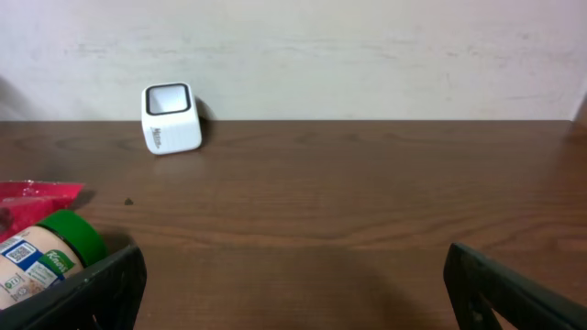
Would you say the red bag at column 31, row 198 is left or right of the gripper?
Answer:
Left, as far as I can tell.
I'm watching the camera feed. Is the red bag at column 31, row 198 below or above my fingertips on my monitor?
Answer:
In the image, the red bag at column 31, row 198 is above the fingertips.
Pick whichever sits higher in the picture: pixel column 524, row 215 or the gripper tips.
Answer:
Pixel column 524, row 215 is higher in the picture.
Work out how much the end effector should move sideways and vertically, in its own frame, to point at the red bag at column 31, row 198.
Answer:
Go 11.8 in to the left and 4.2 in down.
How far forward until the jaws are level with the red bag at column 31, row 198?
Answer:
Something like 8.6 in.
